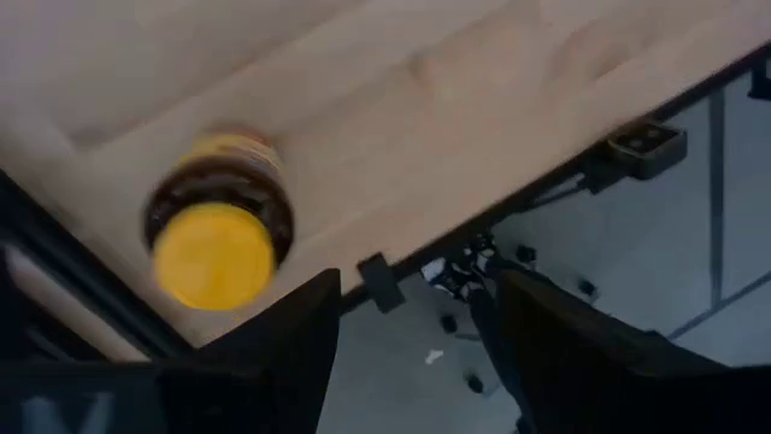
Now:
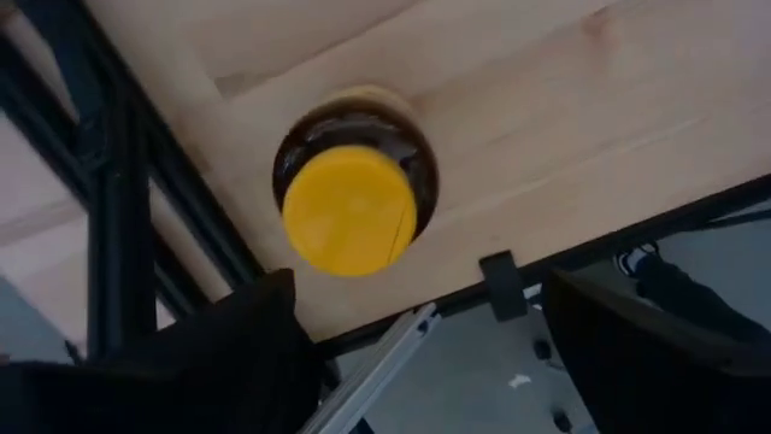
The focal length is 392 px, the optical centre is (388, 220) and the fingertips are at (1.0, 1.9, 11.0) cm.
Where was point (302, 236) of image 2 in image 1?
[179, 284]
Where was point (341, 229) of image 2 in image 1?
[211, 272]
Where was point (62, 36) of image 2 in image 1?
out of view
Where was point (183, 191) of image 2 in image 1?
[50, 248]
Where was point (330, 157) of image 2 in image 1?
[193, 215]
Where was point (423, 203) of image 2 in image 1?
[279, 237]
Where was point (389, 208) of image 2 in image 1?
[248, 249]
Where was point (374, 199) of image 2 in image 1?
[234, 244]
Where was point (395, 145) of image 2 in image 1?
[251, 193]
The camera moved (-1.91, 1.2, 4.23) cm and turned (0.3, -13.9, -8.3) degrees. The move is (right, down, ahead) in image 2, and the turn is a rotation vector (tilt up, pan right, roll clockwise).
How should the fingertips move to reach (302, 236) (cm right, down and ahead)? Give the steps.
In image 1: (179, 284)
Lens distortion: small
With the camera's turn undone = (179, 284) rotated by (-0.3, 13.9, 8.3) degrees = (282, 259)
Disparity in y = 259 − 236 = 23 px
Pixels from centre = 259 − 220 = 39 px
Depth = (focal length × move down − pixels from centre × move ahead) ÷ disparity = (392 × 1.2 − 39 × 4.23) ÷ 23 = (470.4 − 164.97) ÷ 23 = 305.43 ÷ 23 = 13.3 cm
Right of the camera = (x − centre x) × depth ÷ focal length = (302 − 388) × 13.3 ÷ 392 = -2.9 cm
Down from the camera = (y − centre y) × depth ÷ focal length = (236 − 220) × 13.3 ÷ 392 = 0.5 cm
From the fingertips = (right, down, depth) − fingertips = (-2.9, 0.5, 13.3) − (1.0, 1.9, 11.0) = (-3.9, -1.4, 2.3) cm
Between the fingers? no
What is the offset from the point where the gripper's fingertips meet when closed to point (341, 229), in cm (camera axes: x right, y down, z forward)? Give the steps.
In image 1: (211, 272)
Lens distortion: small
With the camera's turn undone = (211, 272) rotated by (-0.3, 13.9, 8.3) degrees = (310, 253)
Disparity in x = 310 − 341 = -31 px
Pixels from centre = 310 − 388 = -78 px
Depth = (focal length × move right − pixels from centre × move ahead) ÷ disparity = (392 × (-1.91) − (-78) × 4.23) ÷ (-31) = (-748.72 − (-329.94)) ÷ (-31) = -418.78 ÷ (-31) = 13.5 cm
Right of the camera = (x − centre x) × depth ÷ focal length = (341 − 388) × 13.5 ÷ 392 = -1.6 cm
Down from the camera = (y − centre y) × depth ÷ focal length = (229 − 220) × 13.5 ÷ 392 = 0.3 cm
From the fingertips = (right, down, depth) − fingertips = (-1.6, 0.3, 13.5) − (1.0, 1.9, 11.0) = (-2.6, -1.6, 2.5) cm
Between the fingers? no
